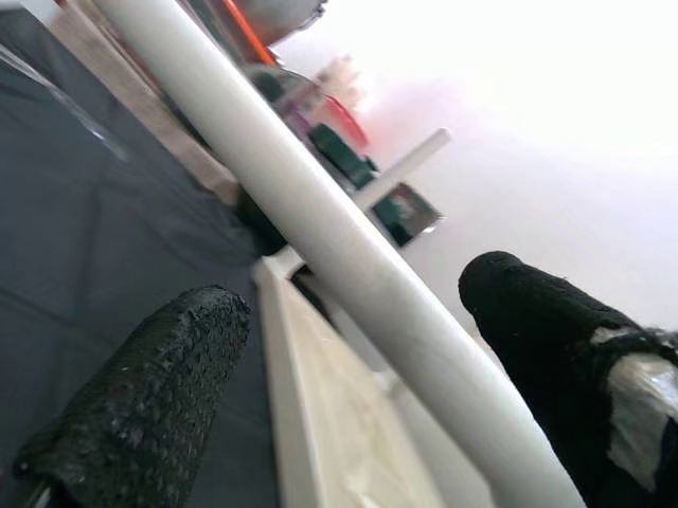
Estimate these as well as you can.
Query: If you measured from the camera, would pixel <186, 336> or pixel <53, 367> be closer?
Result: Of pixel <186, 336> and pixel <53, 367>, the lower depth value goes to pixel <186, 336>.
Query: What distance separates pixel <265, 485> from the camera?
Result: The estimated depth of pixel <265, 485> from the camera is 31.9 centimetres.
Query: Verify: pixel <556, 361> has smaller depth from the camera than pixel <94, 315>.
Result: yes
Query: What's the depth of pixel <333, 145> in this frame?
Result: The depth of pixel <333, 145> is 87.1 centimetres.
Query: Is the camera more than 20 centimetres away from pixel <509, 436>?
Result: no
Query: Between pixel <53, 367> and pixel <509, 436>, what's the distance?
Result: From pixel <53, 367> to pixel <509, 436> it is 21.2 centimetres.
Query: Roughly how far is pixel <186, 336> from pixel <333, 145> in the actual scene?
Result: Pixel <186, 336> and pixel <333, 145> sit about 83.2 centimetres from each other.
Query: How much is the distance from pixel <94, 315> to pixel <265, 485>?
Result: The real-world distance between pixel <94, 315> and pixel <265, 485> is approximately 17.2 centimetres.
